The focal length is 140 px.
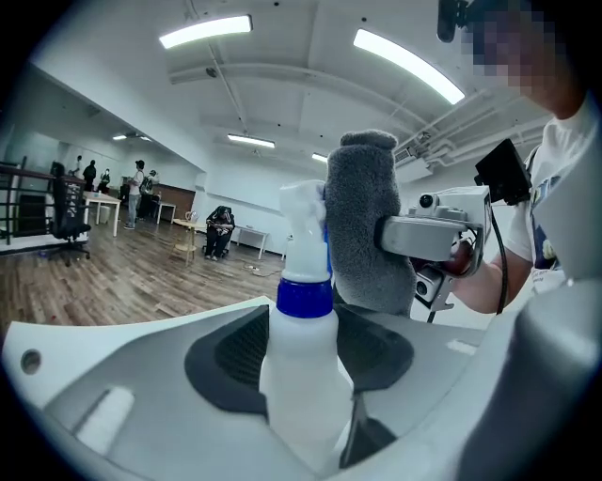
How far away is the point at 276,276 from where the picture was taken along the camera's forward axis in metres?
2.872

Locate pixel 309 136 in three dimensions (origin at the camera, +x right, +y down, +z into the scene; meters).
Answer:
(0.249, -2.529, 3.101)

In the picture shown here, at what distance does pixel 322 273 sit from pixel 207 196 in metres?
5.374

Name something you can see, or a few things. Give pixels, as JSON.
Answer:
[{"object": "cloth", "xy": [369, 221]}, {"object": "white spray bottle", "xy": [304, 362]}]

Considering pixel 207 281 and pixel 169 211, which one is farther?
pixel 169 211

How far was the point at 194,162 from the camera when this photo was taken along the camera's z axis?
330.8 centimetres

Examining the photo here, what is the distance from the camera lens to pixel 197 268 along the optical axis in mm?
2090

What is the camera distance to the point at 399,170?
2418 millimetres

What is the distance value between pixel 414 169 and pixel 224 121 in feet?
14.989

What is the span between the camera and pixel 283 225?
176.80 inches

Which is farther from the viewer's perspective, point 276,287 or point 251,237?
point 251,237

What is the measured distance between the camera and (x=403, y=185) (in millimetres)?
3053

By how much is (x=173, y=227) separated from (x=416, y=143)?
676.3 centimetres

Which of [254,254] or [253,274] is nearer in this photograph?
[253,274]

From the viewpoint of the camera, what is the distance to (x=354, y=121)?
2.241 m

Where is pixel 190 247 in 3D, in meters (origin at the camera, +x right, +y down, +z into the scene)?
(-1.913, 0.173, 2.122)

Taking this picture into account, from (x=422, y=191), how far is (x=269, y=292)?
365.0 cm

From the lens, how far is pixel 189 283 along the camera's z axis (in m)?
1.608
